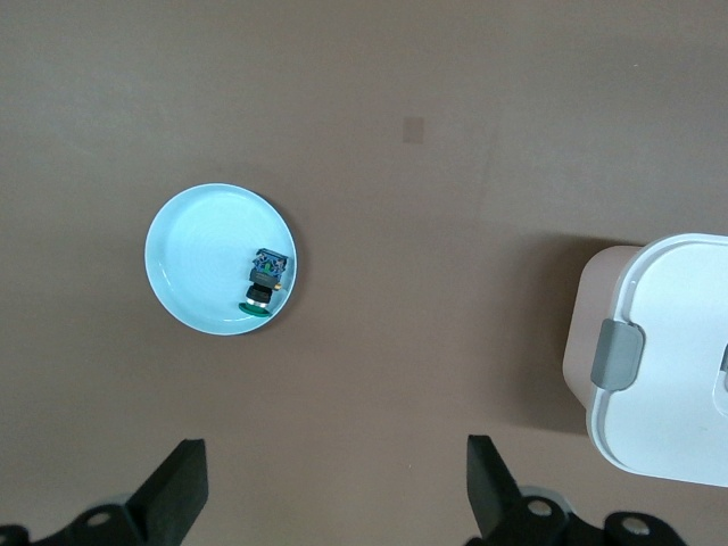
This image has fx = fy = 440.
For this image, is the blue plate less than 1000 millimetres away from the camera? Yes
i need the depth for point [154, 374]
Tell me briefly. Depth: 575 millimetres.
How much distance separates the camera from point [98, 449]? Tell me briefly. Estimated at 596 millimetres.
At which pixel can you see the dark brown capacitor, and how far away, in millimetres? The camera can't see the dark brown capacitor from here.
